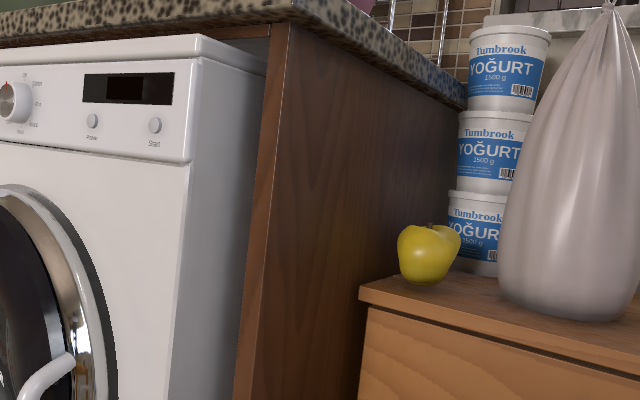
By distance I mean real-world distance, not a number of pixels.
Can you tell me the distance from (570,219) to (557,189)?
37 mm

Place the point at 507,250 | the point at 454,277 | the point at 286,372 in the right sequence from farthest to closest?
the point at 454,277 > the point at 507,250 > the point at 286,372

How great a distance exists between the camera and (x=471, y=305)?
1.918ft

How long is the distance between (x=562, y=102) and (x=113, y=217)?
0.53m

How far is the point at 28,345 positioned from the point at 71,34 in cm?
38.4

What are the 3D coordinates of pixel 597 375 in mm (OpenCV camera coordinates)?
(276, 175, 486)

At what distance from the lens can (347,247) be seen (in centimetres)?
60.8

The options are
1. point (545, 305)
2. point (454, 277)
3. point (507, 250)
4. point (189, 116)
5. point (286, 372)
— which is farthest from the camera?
point (454, 277)

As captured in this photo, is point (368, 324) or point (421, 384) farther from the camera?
point (368, 324)

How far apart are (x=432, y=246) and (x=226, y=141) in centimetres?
28.5

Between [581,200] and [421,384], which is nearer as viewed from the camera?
[581,200]

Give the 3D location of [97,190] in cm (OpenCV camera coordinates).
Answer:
(-24.5, -1.0, 53.7)

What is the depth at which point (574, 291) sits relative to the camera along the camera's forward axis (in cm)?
55.3

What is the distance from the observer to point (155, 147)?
1.572ft

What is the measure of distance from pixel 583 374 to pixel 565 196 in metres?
0.19

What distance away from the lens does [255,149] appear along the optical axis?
538mm

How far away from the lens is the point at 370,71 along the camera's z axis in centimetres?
60.0

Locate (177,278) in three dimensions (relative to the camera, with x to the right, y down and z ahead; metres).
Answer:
(-0.137, 0.075, 0.468)

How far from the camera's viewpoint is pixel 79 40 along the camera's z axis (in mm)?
646

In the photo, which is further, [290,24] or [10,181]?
[10,181]

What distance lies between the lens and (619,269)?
54.9cm

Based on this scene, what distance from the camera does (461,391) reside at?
558 mm

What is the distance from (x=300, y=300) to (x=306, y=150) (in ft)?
0.54
